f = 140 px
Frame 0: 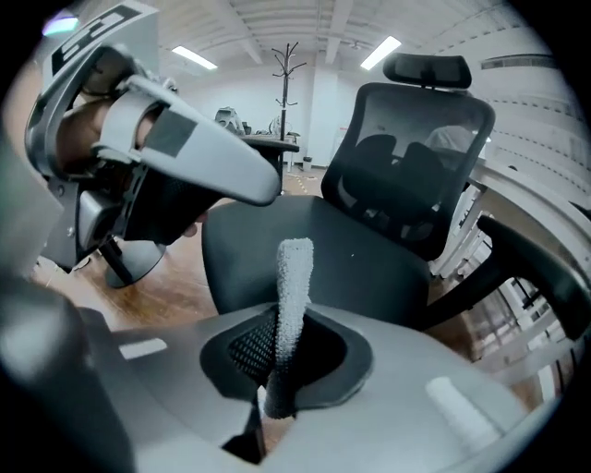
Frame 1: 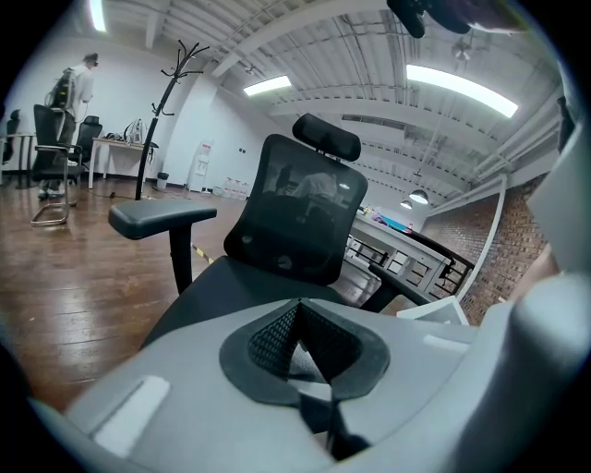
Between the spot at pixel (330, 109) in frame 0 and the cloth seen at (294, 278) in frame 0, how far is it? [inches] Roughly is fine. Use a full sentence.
Taking depth into account, the cloth seen at (294, 278) in frame 0 and the spot at pixel (330, 109) in frame 0 are 155 in apart.

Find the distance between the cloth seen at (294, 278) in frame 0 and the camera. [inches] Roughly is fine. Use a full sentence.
The cloth seen at (294, 278) in frame 0 has a depth from the camera of 3 in.

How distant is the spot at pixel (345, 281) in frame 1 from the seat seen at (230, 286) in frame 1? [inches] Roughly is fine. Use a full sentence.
A straight line from the seat seen at (230, 286) in frame 1 to the spot at pixel (345, 281) in frame 1 would be 64 in long.

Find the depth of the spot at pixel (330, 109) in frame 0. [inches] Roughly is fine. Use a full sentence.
Relative to the camera, the spot at pixel (330, 109) in frame 0 sits at a depth of 101 in.

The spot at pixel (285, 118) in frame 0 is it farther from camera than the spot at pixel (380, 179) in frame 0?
yes

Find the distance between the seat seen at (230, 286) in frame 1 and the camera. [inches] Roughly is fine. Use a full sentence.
By my estimate, the seat seen at (230, 286) in frame 1 is 13 in from the camera.

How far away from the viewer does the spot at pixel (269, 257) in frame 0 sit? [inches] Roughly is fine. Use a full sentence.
The camera is separated from the spot at pixel (269, 257) in frame 0 by 10 in.

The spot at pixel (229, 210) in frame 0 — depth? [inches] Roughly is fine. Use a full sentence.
The range from the camera to the spot at pixel (229, 210) in frame 0 is 13 in.

